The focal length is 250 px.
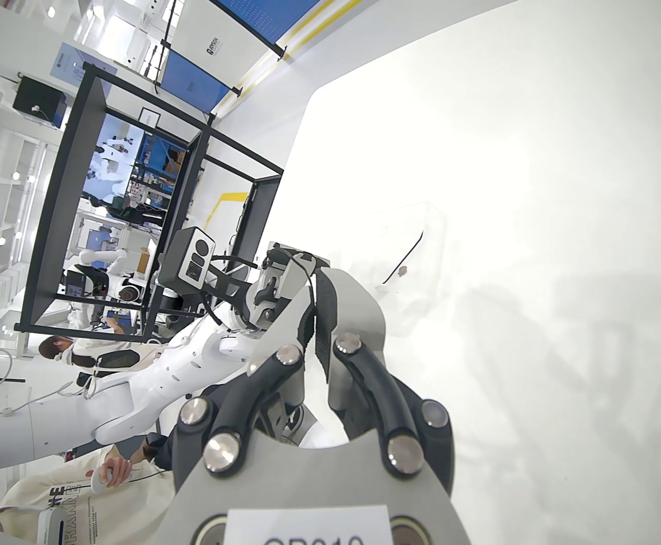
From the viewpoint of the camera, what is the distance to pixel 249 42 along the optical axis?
104.63 inches

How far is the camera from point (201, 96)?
12.161ft

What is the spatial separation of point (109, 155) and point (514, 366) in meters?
4.618

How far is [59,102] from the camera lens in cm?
280.9

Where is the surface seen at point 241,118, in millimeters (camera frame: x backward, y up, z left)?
(-3239, 2009, 1066)

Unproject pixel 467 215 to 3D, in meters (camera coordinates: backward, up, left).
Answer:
(-0.264, 0.057, -0.159)

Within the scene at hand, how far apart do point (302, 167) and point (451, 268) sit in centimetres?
41.7

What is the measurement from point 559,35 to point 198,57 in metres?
4.116

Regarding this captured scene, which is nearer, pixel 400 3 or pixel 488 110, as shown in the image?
pixel 488 110

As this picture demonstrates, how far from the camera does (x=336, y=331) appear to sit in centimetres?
9.1

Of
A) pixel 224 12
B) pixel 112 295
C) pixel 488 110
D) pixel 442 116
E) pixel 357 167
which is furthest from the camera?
pixel 224 12

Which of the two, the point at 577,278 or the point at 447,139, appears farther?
the point at 447,139

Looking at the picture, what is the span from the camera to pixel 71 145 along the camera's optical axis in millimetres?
615

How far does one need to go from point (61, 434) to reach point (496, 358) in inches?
22.13

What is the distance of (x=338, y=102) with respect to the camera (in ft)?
1.688

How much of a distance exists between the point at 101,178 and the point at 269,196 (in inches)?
140.37

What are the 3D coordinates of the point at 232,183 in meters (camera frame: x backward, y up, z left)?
(-2.962, 1.021, 1.073)

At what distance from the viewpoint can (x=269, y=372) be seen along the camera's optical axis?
0.254ft

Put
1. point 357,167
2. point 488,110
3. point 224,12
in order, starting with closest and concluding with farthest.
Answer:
point 488,110
point 357,167
point 224,12

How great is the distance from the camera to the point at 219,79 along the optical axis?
3320 millimetres

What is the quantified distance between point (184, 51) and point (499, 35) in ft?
13.460

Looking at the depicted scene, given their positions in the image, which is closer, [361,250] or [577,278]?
[577,278]

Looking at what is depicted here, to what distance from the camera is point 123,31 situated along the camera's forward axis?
3.330m
